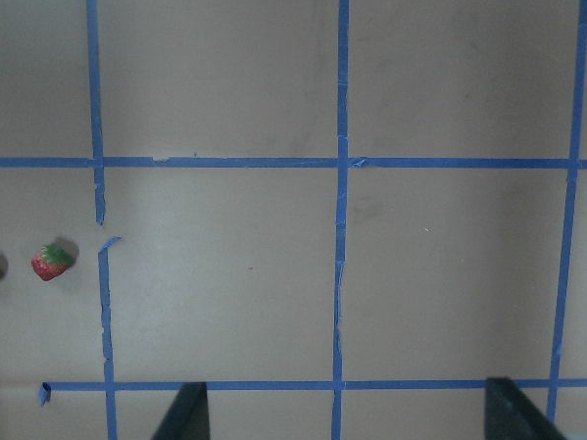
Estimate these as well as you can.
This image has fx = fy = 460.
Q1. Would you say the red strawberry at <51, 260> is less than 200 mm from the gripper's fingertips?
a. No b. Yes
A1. a

